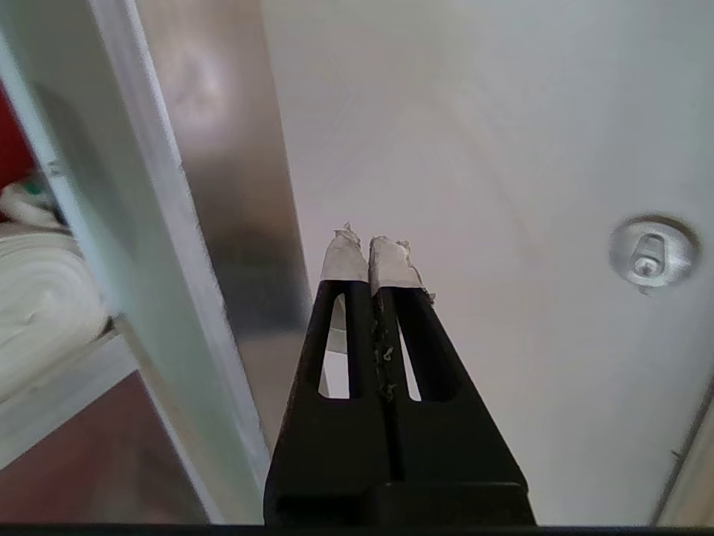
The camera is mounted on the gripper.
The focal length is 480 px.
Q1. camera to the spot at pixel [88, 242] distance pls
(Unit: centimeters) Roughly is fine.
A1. 59 cm.

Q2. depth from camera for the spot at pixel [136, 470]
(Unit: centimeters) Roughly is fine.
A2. 77 cm.

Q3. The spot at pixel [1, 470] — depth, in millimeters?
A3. 592 mm.

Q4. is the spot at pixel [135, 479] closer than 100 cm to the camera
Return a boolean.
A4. True

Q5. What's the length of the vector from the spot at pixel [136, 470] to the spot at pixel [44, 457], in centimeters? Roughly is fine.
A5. 17 cm.

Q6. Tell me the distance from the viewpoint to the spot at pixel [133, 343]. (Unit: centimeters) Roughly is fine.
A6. 68 cm.

